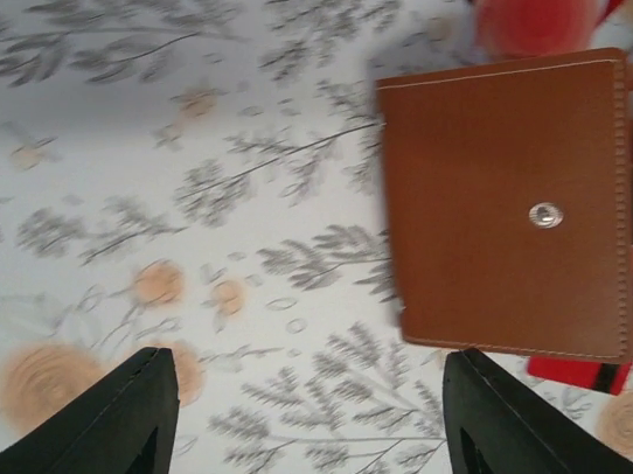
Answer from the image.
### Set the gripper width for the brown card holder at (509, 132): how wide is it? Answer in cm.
8.0 cm.

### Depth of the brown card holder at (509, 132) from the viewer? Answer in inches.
6.6 in.

